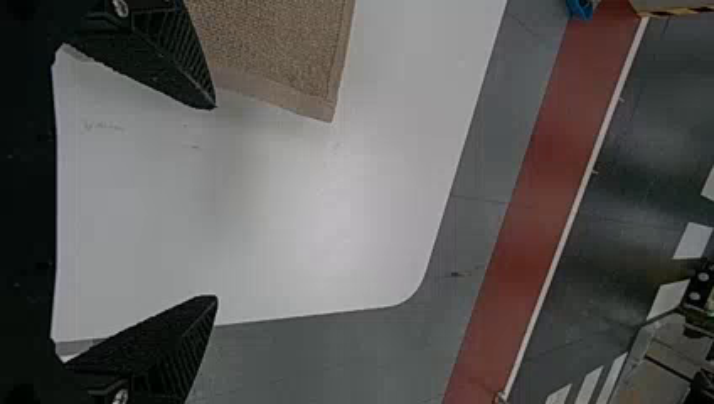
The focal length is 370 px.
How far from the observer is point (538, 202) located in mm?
2248

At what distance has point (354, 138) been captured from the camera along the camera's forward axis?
1.040ft

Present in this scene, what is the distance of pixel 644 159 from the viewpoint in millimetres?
3183

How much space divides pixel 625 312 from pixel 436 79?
5374 millimetres

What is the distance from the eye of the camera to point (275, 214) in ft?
0.967

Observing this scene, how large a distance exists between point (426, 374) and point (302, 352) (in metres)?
0.948

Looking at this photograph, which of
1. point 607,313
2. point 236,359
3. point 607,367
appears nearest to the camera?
point 236,359

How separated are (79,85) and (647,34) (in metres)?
3.282

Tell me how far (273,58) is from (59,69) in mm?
119

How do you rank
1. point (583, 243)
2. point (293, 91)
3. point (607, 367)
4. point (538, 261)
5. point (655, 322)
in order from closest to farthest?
point (293, 91), point (538, 261), point (583, 243), point (607, 367), point (655, 322)

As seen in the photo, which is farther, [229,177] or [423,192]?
[423,192]

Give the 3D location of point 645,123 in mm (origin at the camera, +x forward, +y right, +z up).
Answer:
(2966, 2320, 629)

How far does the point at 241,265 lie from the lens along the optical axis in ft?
0.948

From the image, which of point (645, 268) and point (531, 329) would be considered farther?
point (645, 268)

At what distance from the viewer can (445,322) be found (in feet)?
6.607

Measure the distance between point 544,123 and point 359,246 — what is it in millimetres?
2005

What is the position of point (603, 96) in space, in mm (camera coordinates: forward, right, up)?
(2365, 1574, 677)

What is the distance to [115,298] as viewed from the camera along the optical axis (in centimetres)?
24.2

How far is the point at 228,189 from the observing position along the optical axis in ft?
0.875

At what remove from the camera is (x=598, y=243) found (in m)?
3.142

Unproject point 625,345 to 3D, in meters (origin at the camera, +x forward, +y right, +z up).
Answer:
(5.028, 3.653, -2.022)

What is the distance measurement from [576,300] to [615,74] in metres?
1.942

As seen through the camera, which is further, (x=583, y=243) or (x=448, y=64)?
(x=583, y=243)
